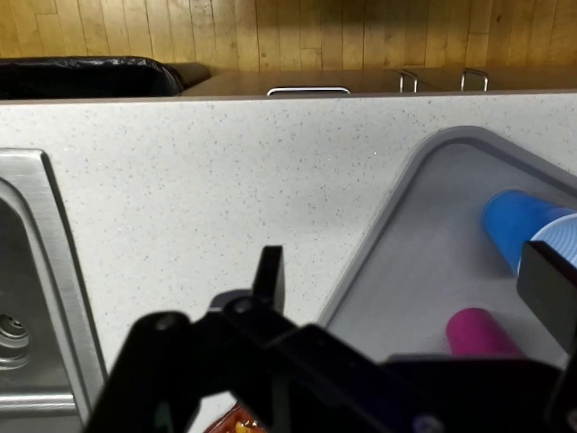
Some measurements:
Could you check which is nearer to the camera, the point at (338, 397) or the tray near (423, 258)?
=> point at (338, 397)
How far from the point at (226, 186) is the purple cup near (478, 334)? (in mm) No need to be exact. Just the number.
=> 311
Could you estimate how far the purple cup near (478, 334) is from the camera? (in mm) No need to be exact. Just the number.
=> 459
please estimate depth for the blue cup near (505, 220)
(in mm) No need to be exact. Just the number.
=> 413
What is the depth value of the point at (71, 382)? (in mm) No need to be exact. Just the number.
=> 572
